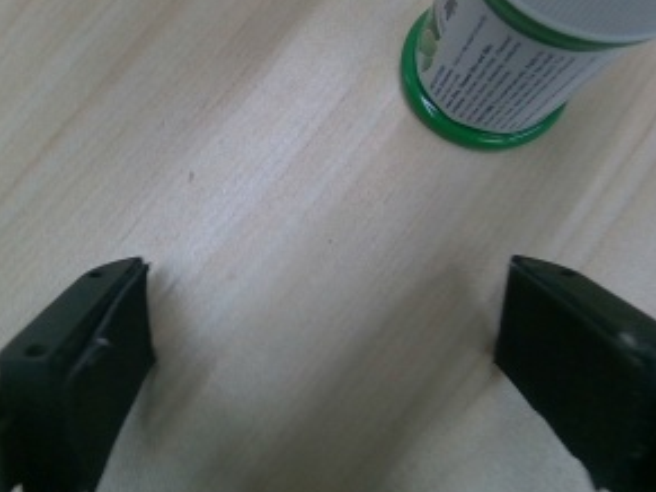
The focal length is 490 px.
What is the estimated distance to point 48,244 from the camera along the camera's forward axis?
0.335ft

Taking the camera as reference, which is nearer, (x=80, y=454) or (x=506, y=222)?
(x=80, y=454)

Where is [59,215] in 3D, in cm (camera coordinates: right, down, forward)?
(-6.0, -0.7, 10.4)

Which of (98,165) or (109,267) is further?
(98,165)

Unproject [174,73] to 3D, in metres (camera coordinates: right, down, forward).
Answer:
(-0.036, -0.041, 0.113)

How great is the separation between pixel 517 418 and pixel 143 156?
10.0 centimetres

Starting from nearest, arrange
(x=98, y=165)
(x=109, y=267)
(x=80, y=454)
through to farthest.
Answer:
1. (x=80, y=454)
2. (x=109, y=267)
3. (x=98, y=165)

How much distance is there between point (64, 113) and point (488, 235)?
10.1 cm

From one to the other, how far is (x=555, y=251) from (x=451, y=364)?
35 mm

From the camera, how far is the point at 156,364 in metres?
0.101

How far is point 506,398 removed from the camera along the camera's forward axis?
0.356 feet

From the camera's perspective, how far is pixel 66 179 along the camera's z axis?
10.5cm

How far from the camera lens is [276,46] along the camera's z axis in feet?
0.384

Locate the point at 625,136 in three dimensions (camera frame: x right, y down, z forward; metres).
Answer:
(0.070, -0.026, 0.124)

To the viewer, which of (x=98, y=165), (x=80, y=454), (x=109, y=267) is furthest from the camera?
(x=98, y=165)

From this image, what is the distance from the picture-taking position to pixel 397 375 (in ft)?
0.350

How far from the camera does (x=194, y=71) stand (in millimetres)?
114

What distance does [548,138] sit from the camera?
0.398ft

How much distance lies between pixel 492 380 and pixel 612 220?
0.047m

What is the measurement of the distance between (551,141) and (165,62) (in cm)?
9.3

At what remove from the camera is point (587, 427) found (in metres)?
0.073

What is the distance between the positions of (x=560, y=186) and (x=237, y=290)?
7.8 centimetres

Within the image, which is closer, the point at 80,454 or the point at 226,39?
the point at 80,454
